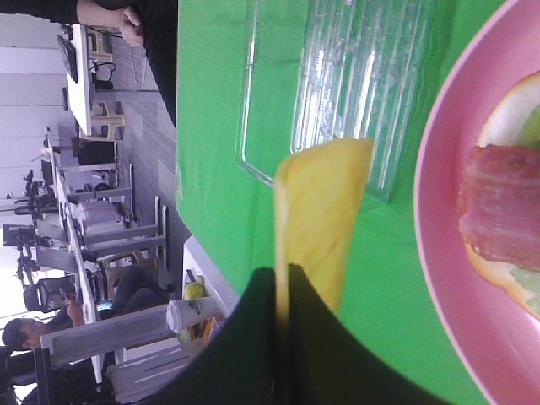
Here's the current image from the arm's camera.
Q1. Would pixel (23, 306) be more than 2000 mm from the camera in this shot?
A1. yes

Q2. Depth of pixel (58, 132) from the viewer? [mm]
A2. It's roughly 4522 mm from the lens.

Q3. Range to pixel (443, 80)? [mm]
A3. Roughly 233 mm.

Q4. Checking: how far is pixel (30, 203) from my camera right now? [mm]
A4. It's roughly 4259 mm from the lens.

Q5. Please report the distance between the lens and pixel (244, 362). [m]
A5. 0.073 m from the camera.

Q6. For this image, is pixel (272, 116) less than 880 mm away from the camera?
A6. yes

